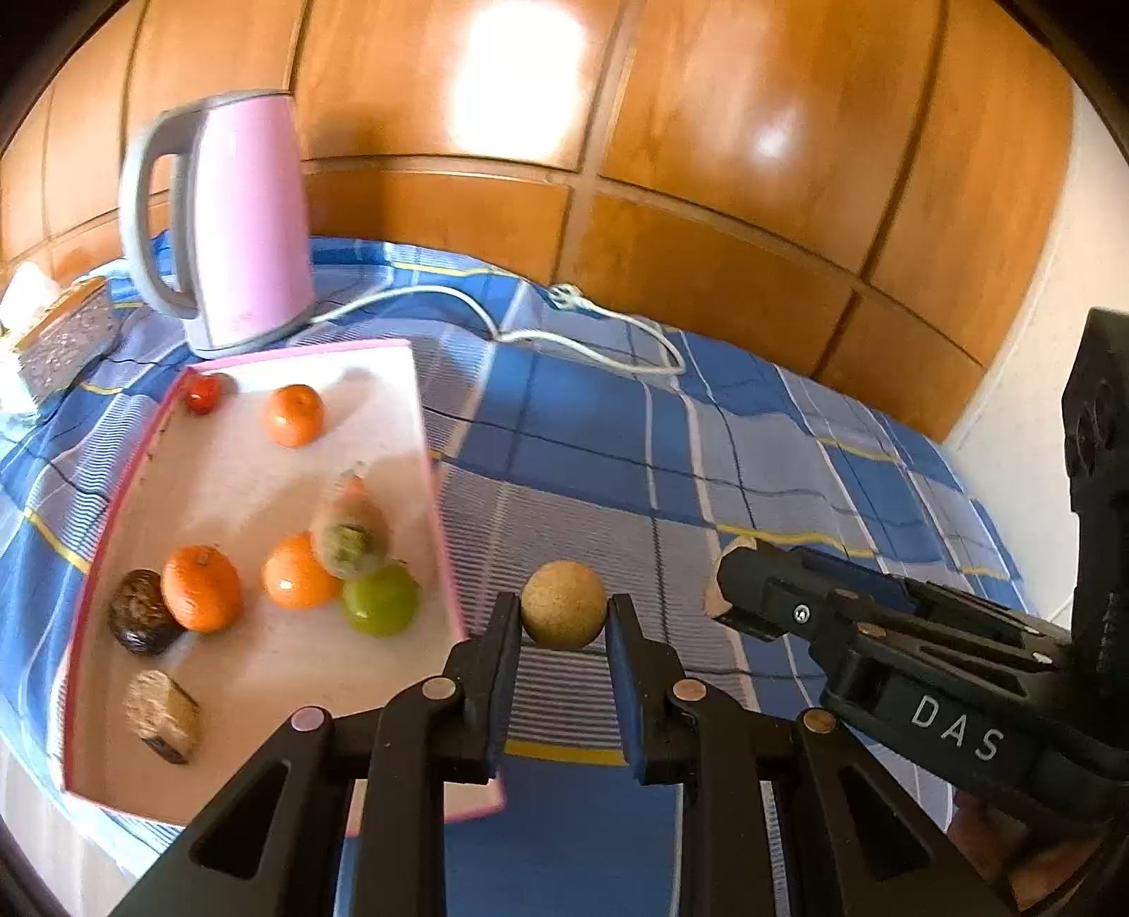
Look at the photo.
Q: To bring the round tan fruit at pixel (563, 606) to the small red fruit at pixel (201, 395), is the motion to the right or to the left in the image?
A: Left
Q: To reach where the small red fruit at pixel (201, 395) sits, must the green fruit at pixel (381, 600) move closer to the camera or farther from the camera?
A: Farther
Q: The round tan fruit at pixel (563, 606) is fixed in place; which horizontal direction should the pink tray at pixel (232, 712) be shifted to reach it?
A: Right
